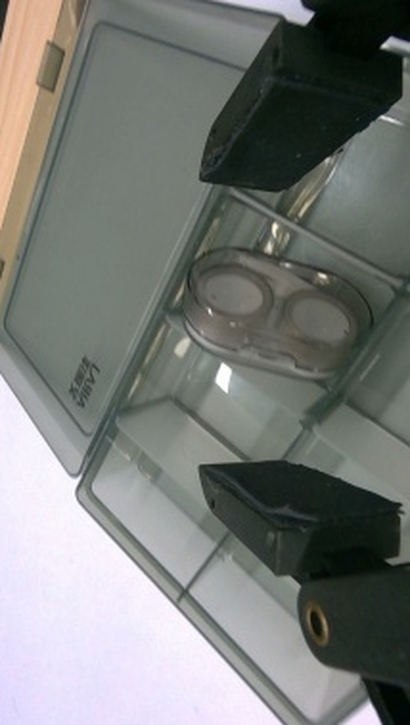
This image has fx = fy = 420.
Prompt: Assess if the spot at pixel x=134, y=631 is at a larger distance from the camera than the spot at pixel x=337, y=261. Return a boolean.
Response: true

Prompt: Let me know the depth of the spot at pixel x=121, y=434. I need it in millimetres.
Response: ~196mm

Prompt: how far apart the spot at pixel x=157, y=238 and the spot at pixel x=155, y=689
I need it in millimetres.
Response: ~245mm

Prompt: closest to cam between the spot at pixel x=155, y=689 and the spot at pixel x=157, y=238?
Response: the spot at pixel x=157, y=238

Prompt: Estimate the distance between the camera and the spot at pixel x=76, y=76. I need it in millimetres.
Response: ~202mm

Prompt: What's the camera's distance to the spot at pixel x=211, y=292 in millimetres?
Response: ~136mm

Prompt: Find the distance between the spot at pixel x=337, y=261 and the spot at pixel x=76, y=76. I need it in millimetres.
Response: ~160mm

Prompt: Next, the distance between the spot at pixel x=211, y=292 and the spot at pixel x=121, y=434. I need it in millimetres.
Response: ~92mm

